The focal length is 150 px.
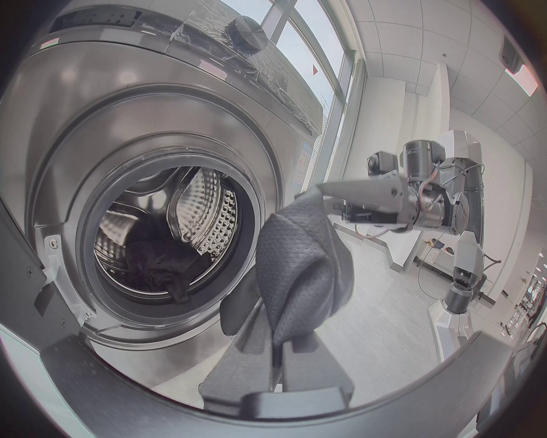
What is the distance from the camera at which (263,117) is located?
20.3 centimetres

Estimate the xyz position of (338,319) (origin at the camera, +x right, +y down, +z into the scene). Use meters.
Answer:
(0.361, 0.557, 0.683)

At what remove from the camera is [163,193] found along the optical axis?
36.3cm

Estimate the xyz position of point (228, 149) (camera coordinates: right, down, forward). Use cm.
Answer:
(-6.5, -9.9, 19.7)

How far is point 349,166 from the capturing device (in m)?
2.130

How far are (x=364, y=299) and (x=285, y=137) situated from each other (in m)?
1.133

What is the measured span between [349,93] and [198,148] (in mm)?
2626

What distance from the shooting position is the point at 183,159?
0.148 m

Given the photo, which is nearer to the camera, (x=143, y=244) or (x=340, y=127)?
(x=143, y=244)

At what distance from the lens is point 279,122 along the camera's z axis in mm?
231

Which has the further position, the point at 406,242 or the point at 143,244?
the point at 406,242

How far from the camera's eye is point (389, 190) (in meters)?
0.101

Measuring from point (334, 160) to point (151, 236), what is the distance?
216.9cm

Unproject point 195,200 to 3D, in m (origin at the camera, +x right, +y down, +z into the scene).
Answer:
(-0.282, -0.068, 0.496)

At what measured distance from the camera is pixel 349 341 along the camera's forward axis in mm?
548

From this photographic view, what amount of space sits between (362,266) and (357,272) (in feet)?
0.583

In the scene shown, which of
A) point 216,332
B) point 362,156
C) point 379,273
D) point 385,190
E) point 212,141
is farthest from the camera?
point 362,156

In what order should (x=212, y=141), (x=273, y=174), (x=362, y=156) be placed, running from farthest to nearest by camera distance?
1. (x=362, y=156)
2. (x=273, y=174)
3. (x=212, y=141)

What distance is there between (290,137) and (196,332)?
0.493 metres

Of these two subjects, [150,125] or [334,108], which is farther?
[334,108]

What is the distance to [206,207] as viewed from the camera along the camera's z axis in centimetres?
54.5

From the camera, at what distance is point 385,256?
5.824 ft

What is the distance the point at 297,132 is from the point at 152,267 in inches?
18.90
